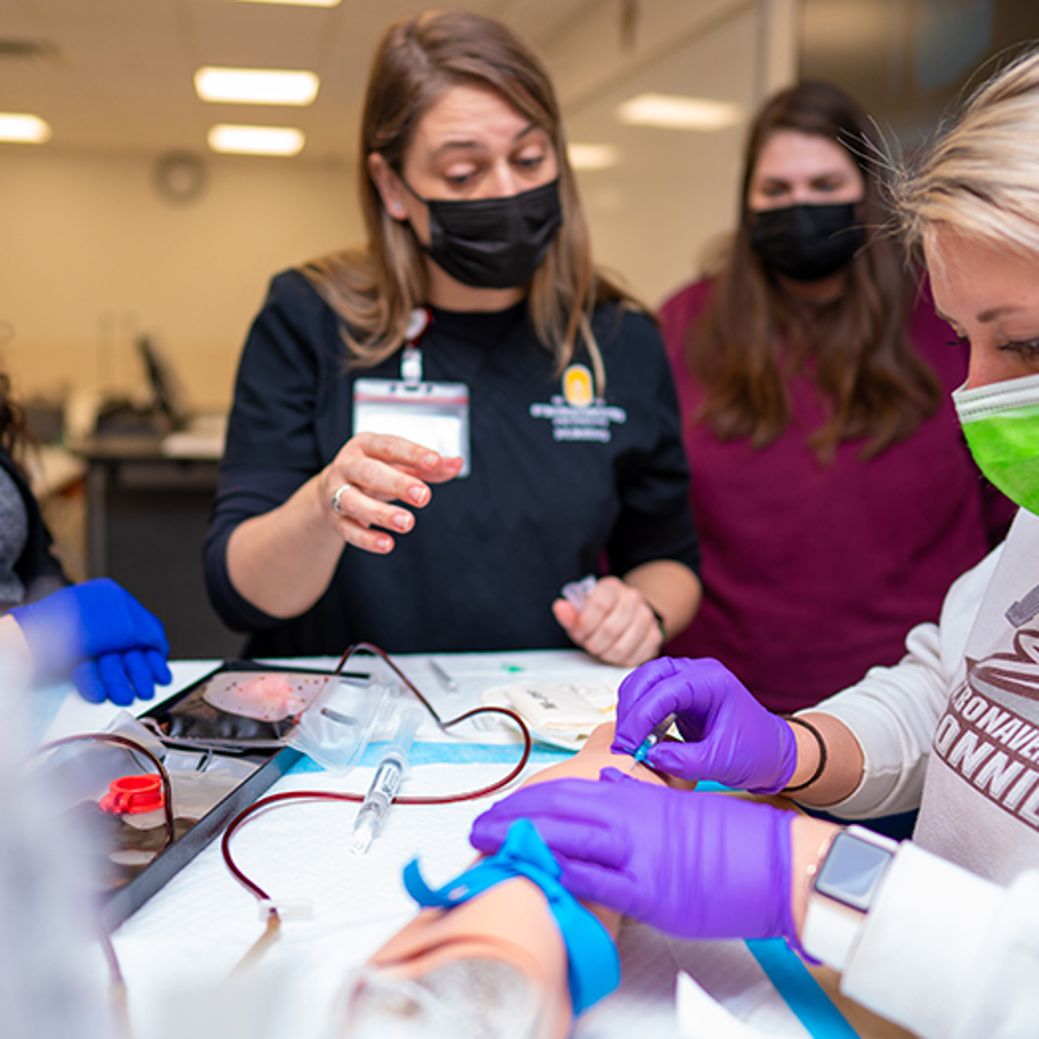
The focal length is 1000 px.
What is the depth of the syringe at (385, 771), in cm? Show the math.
Edges: (418, 707), (355, 853)
True size ≈ 15.2 cm
Size in the image = √((418 − 355)² + (853 − 707)²) = 159 px
Depth = focal length × true size / size in the image = 1000 × 15.2 / 159 = 95.6 cm
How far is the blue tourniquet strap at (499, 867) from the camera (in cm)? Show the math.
Edges: (406, 865), (617, 986)
True size ≈ 16.2 cm
Size in the image = √((617 − 406)² + (986 − 865)²) = 243 px
Depth = focal length × true size / size in the image = 1000 × 16.2 / 243 = 66.7 cm
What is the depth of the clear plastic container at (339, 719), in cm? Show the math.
Edges: (384, 683), (327, 770)
True size ≈ 10.9 cm
Size in the image = √((384 − 327)² + (770 − 683)²) = 104 px
Depth = focal length × true size / size in the image = 1000 × 10.9 / 104 = 104.8 cm
